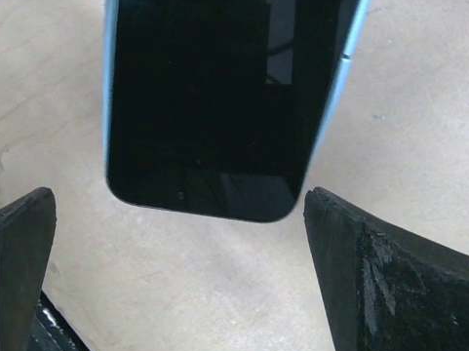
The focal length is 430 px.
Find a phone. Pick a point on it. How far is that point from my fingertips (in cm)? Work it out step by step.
Where the fingertips would meet: at (179, 196), depth: about 15.0 cm
Phone: at (232, 26), depth: about 12.6 cm
Forward = object depth - fingertip depth = 12.6 - 15.0 = -2.4 cm
Right of the fingertips: about 1.6 cm
Down from the fingertips: about -5.3 cm
Total distance = sqrt(forward^2 + right^2 + down^2) = sqrt((-2.4)^2 + 1.6^2 + (-5.3)^2) = 6.0 cm
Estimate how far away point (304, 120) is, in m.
0.138
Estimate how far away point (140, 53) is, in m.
0.131
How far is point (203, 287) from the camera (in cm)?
26.4
